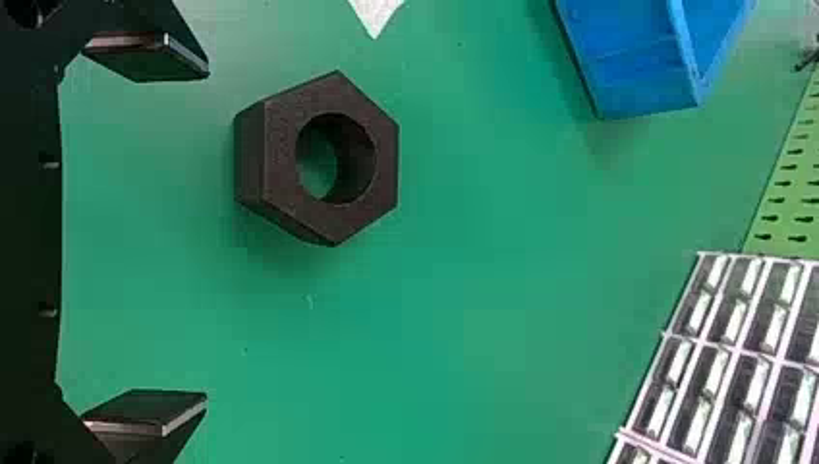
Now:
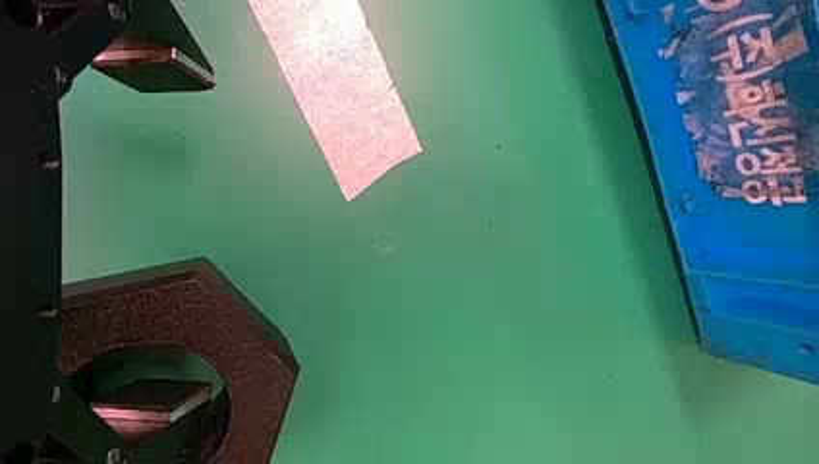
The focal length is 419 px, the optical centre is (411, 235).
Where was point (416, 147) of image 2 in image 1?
out of view
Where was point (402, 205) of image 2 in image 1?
[406, 38]
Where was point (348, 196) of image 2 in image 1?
[373, 34]
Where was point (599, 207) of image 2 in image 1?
[520, 26]
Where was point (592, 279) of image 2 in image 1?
[525, 78]
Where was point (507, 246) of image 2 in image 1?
[472, 60]
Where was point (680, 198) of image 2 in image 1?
[569, 10]
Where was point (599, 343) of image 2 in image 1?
[538, 122]
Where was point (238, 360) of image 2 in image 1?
[371, 120]
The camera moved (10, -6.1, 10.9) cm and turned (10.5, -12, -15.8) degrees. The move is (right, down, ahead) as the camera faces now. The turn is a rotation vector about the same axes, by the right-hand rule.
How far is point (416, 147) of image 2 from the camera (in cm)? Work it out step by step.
Match in image 1: out of view, so can't triangulate
Estimated depth ≈ 21.8 cm
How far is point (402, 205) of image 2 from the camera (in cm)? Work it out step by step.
Match in image 1: (406, 38)
Lens distortion: small
Without the rotation = (406, 38) rotated by (-10.5, 12, 15.8) degrees = (534, 138)
Disparity in x = 534 − 402 = 132 px
Pixels from centre = 534 − 411 = 123 px
Depth = (focal length × move right − pixels from centre × move ahead) / disparity = (419 × 10 − 123 × 10.9) / 132 = (4190 − 1340.7) / 132 = 2849.3 / 132 = 21.6 cm
